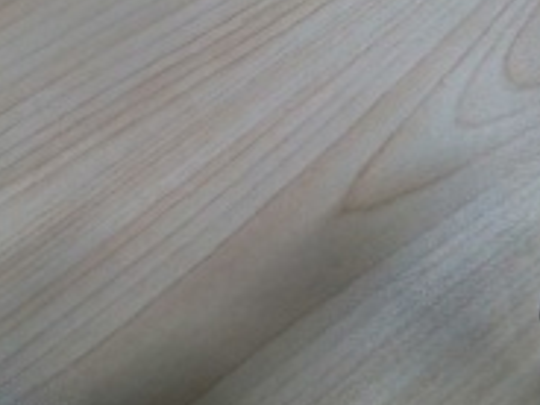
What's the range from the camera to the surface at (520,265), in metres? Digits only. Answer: 0.161
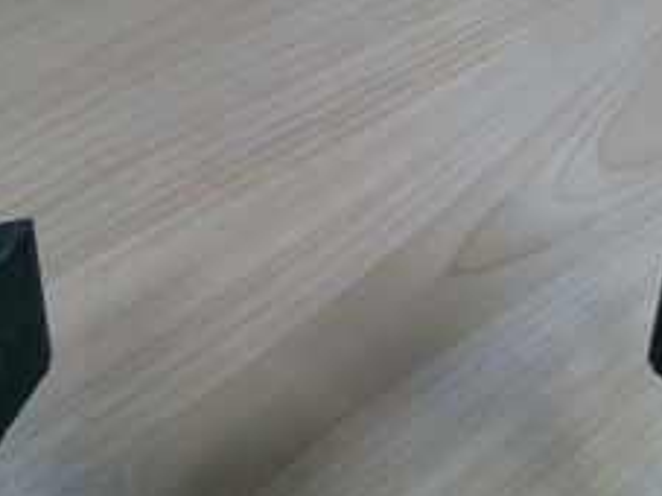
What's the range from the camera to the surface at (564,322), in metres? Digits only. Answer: 0.170
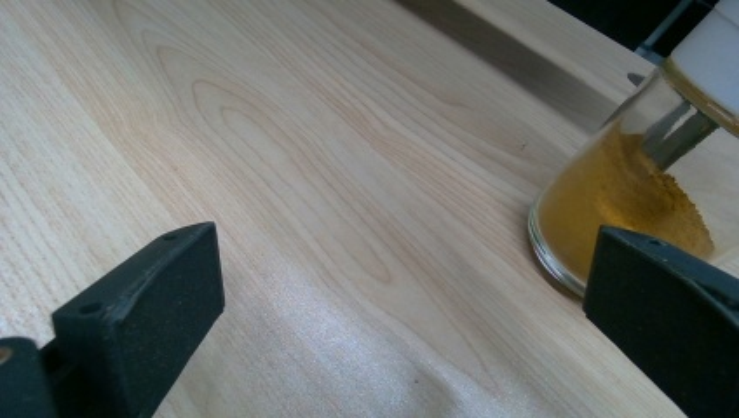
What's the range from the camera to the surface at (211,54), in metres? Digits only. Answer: 0.238
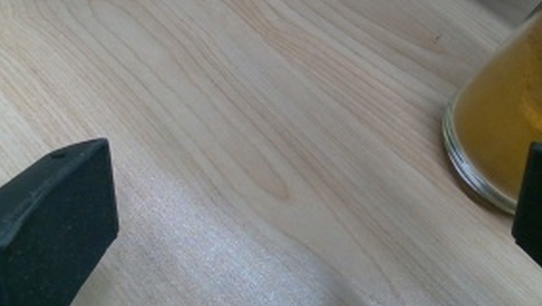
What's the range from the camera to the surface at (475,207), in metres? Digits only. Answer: 0.196
